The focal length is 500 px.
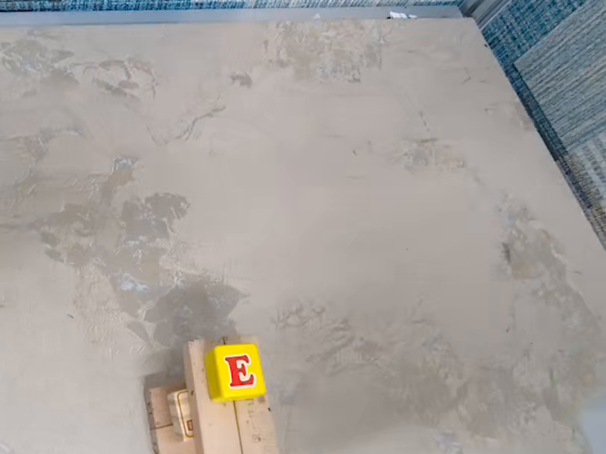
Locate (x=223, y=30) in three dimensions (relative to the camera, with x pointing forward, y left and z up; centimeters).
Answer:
(52.7, 8.5, 19.0)

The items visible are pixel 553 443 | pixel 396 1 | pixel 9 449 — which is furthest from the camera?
pixel 396 1

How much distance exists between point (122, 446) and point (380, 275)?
0.275m

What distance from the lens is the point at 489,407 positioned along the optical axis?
49.3cm

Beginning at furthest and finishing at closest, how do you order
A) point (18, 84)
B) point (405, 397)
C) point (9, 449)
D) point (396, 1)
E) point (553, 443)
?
point (396, 1)
point (553, 443)
point (405, 397)
point (18, 84)
point (9, 449)

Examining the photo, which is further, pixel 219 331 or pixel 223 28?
pixel 223 28

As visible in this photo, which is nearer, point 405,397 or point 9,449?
point 9,449

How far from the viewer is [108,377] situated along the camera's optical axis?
1.070 feet

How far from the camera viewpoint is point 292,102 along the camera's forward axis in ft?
1.744

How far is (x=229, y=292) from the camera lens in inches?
15.93

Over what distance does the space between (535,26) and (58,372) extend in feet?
2.331

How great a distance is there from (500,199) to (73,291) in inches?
18.40

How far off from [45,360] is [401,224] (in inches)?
14.01

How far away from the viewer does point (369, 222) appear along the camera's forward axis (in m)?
0.514

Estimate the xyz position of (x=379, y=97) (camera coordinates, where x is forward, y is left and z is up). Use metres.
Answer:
(0.599, -0.073, 0.130)

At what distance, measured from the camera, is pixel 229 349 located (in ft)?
0.985

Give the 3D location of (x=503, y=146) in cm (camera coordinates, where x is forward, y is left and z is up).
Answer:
(66.6, -21.1, 8.3)

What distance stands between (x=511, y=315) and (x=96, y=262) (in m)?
0.401

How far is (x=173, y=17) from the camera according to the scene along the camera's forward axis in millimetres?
508

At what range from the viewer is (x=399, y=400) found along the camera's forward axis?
0.447m

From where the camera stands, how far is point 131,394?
33.1 cm

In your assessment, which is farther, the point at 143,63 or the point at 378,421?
the point at 143,63

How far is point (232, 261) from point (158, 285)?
0.229 feet
